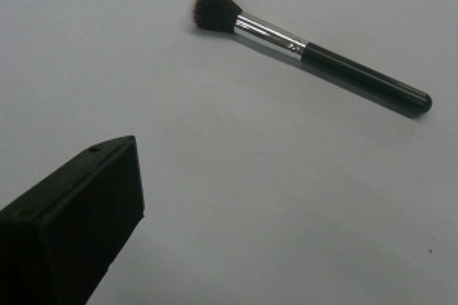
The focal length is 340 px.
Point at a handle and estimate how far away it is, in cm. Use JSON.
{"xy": [361, 77], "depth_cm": 18.4}
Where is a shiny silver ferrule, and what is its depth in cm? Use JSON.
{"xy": [253, 28], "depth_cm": 20.2}
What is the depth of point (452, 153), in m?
0.17
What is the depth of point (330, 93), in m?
0.19
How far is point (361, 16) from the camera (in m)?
0.21
